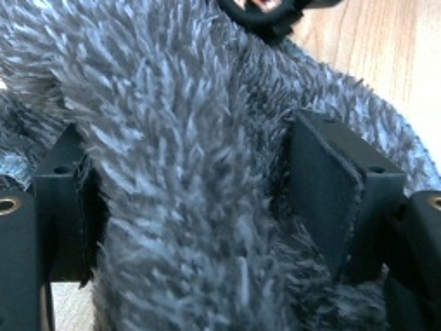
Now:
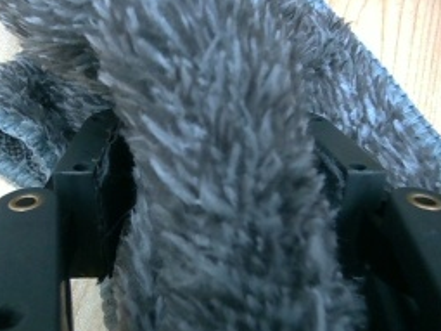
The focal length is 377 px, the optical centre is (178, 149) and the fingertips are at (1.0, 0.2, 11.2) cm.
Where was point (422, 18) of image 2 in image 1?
[355, 67]
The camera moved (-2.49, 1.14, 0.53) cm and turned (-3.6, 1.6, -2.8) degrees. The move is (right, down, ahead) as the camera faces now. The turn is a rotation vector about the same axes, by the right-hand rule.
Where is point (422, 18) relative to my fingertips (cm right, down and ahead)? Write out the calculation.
In image 1: (355, 67)
Lens distortion: small
With the camera's turn undone = (355, 67) rotated by (3.6, -1.6, 2.8) degrees = (349, 52)
Disparity in x = 349 - 422 = -73 px
Pixels from centre = 349 - 178 = 171 px
Depth = (focal length * move right - pixels from centre * move ahead) / disparity = (377 * (-2.49) - 171 * 0.53) / (-73) = (-938.73 - 90.63) / (-73) = -1029.36 / (-73) = 14.1 cm
Right of the camera: about 9.3 cm
Down from the camera: about -5.0 cm
From the fingertips = (right, down, depth) - fingertips = (9.3, -5.0, 14.1) - (1.0, 0.2, 11.2) = (8.3, -5.2, 2.9) cm
Between the fingers? no
